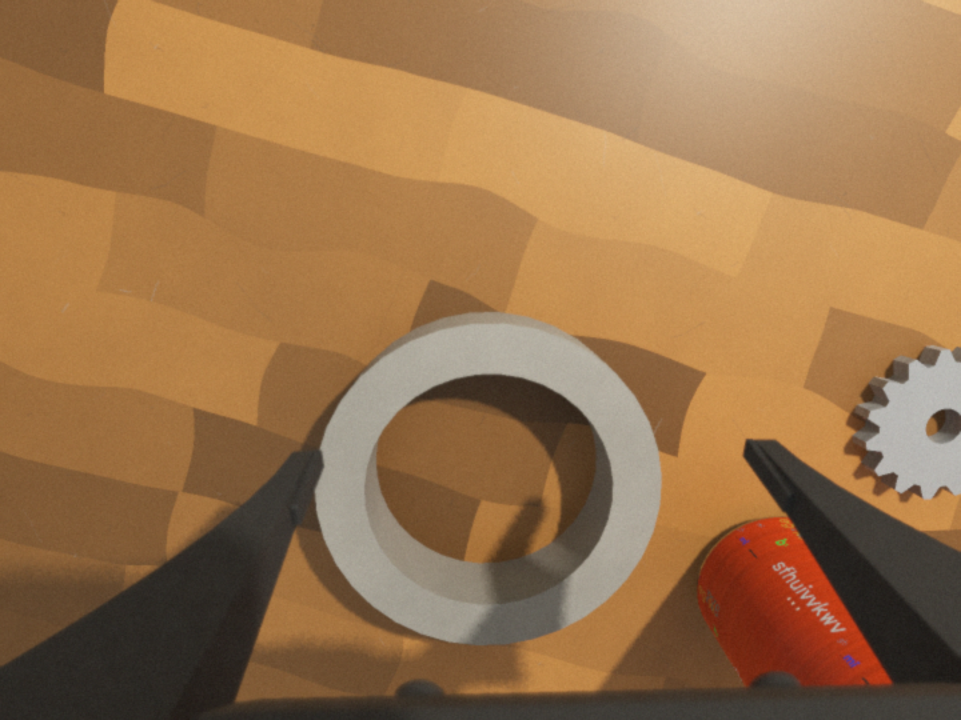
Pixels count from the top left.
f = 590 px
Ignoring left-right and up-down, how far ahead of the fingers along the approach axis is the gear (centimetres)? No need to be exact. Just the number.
6
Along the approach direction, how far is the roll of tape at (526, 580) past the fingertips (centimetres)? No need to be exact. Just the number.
4
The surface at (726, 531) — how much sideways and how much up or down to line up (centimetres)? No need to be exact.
8 to the right / 7 down
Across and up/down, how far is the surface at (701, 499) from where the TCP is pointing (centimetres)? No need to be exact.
7 to the right / 6 down
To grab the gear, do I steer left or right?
right
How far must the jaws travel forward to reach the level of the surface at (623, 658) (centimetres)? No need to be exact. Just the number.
5
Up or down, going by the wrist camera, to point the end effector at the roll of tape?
down
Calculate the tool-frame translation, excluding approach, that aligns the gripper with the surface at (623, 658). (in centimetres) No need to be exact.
4 to the right / 12 down
